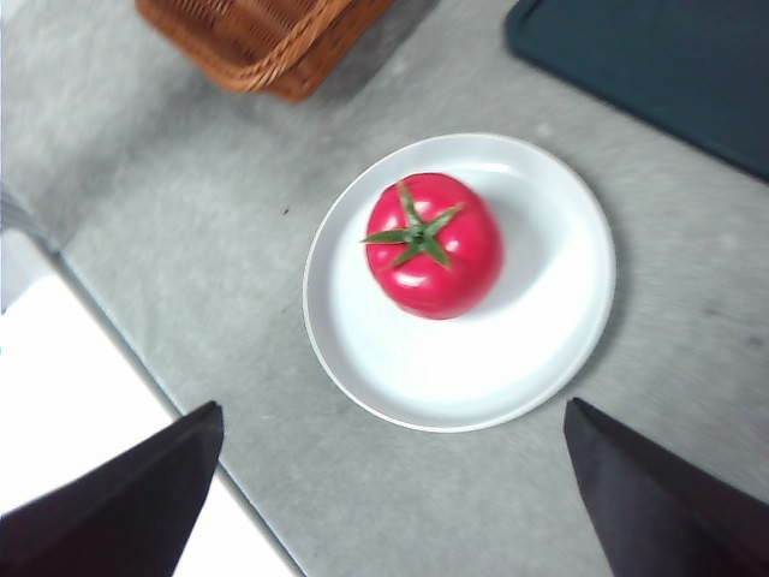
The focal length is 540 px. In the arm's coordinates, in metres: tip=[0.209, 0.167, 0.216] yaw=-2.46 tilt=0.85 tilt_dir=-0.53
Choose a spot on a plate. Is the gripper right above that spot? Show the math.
Plate: at (471, 372)
Where the gripper would land: (525, 479)
Offset right in the picture ~ -0.024 m
Offset up in the picture ~ 0.058 m
Picture right, in the arm's axes = (cos(yaw), sin(yaw)) = (cos(-2.46), sin(-2.46)) = (-0.777, -0.630)
Picture up, in the arm's axes = (-sin(yaw), cos(yaw)) = (0.630, -0.777)
Move = offset right * picture right + offset up * picture up = -0.024 * (-0.777, -0.630) + 0.058 * (0.630, -0.777) = (0.055, -0.030) m
Target = tip + move = (0.209, 0.167) + (0.055, -0.030) = (0.264, 0.137) m
Length of the move = sqrt(0.055**2 + (-0.030)**2) = 0.063 m
Lined up (within 0.02 m)? 0.063 >= 0.02, so no
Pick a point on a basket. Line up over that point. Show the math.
Basket: at (242, 29)
Where the gripper would land: (525, 479)
Offset right in the picture ~ -0.205 m
Offset up in the picture ~ 0.367 m
Picture right, in the arm's axes = (cos(yaw), sin(yaw)) = (cos(-2.46), sin(-2.46)) = (-0.777, -0.630)
Picture up, in the arm's axes = (-sin(yaw), cos(yaw)) = (0.630, -0.777)
Move = offset right * picture right + offset up * picture up = -0.205 * (-0.777, -0.630) + 0.367 * (0.630, -0.777) = (0.390, -0.156) m
Target = tip + move = (0.209, 0.167) + (0.390, -0.156) = (0.599, 0.011) m
Length of the move = sqrt(0.390**2 + (-0.156)**2) = 0.420 m
Lined up before the move (within 0.02 m)? 0.420 >= 0.02, so no
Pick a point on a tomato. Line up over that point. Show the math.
Tomato: at (434, 241)
Where the gripper would land: (525, 479)
Offset right in the picture ~ -0.026 m
Offset up in the picture ~ 0.111 m
Picture right, in the arm's axes = (cos(yaw), sin(yaw)) = (cos(-2.46), sin(-2.46)) = (-0.777, -0.630)
Picture up, in the arm's axes = (-sin(yaw), cos(yaw)) = (0.630, -0.777)
Move = offset right * picture right + offset up * picture up = -0.026 * (-0.777, -0.630) + 0.111 * (0.630, -0.777) = (0.090, -0.070) m
Target = tip + move = (0.209, 0.167) + (0.090, -0.070) = (0.299, 0.097) m
Length of the move = sqrt(0.090**2 + (-0.070)**2) = 0.114 m
Lined up before the move (within 0.02 m)? 0.114 >= 0.02, so no
